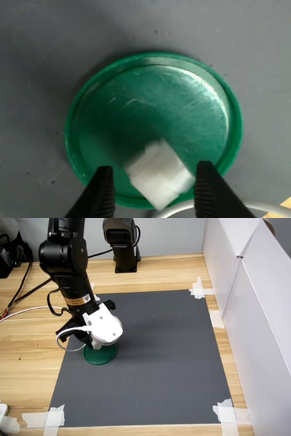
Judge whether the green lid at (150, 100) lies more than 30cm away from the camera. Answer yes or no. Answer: No
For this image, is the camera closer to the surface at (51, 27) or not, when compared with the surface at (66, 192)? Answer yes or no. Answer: Yes
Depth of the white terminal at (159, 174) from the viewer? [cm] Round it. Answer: Roughly 14cm
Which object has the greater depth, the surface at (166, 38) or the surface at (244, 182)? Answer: The surface at (244, 182)
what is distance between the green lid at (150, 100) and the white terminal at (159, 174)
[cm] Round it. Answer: Roughly 4cm
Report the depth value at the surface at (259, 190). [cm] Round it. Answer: Roughly 16cm
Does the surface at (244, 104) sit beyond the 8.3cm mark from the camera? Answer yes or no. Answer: Yes
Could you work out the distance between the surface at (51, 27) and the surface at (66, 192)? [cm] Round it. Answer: Roughly 9cm
